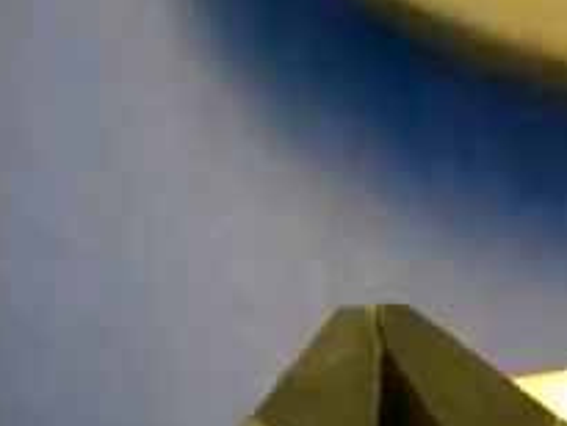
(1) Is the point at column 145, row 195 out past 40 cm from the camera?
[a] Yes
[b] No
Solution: b
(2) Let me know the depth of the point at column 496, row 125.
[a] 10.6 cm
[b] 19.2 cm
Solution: b
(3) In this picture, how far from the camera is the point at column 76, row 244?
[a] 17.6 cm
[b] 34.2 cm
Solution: a
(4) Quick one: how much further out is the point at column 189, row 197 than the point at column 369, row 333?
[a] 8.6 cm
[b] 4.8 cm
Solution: a
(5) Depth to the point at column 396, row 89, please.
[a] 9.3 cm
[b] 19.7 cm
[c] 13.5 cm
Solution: b
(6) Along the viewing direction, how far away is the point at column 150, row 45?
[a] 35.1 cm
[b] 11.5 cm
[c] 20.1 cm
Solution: c
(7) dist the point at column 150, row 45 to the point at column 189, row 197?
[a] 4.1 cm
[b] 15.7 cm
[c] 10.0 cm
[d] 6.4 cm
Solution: a
